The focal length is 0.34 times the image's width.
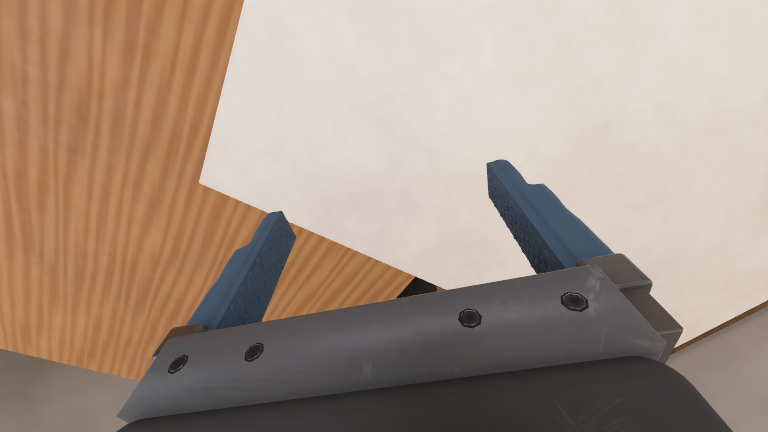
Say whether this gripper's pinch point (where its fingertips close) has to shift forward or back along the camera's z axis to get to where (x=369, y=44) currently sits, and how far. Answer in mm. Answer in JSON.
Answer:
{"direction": "forward", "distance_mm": 229}

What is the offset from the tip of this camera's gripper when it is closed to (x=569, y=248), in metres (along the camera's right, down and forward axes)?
(0.055, 0.017, -0.071)

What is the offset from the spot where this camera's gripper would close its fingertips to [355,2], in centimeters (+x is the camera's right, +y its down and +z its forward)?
(-3.6, -26.3, 20.4)

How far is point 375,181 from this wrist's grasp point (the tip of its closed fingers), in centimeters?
34.6

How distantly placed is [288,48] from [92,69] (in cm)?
28.4

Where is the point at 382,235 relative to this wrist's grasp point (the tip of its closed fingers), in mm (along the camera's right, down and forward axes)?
(-3, 46, 406)

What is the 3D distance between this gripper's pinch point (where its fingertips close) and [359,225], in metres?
0.40

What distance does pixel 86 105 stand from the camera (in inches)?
16.86

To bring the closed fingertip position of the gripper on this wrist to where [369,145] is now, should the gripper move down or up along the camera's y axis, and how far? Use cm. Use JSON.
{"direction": "up", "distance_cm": 10.7}

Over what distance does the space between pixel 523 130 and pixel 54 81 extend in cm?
70.0

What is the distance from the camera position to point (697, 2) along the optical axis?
0.36m

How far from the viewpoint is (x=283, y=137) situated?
45.3 centimetres

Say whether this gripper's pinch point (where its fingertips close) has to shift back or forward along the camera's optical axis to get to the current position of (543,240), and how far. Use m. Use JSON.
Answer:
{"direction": "back", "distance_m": 0.064}

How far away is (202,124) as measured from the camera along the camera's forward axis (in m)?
0.44

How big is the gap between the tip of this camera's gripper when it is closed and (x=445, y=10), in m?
0.34

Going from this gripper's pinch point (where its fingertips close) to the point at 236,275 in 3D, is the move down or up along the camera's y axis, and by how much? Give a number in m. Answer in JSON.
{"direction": "down", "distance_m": 0.031}

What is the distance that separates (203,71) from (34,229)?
1.665 ft

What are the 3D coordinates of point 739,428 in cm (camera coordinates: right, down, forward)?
(214.4, 128.2, 171.1)

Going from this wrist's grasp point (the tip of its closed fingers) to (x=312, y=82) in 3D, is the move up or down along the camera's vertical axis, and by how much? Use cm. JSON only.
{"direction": "up", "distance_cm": 18.6}

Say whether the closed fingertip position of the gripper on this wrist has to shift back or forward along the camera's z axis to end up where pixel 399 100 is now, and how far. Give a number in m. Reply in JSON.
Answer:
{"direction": "forward", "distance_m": 0.269}
